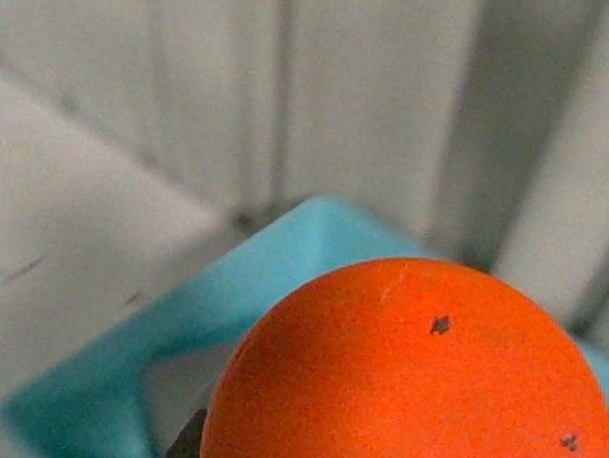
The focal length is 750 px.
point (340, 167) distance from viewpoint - 0.48 m
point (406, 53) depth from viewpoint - 0.41 m
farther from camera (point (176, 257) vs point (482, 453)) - point (176, 257)
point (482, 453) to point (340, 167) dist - 0.41 m
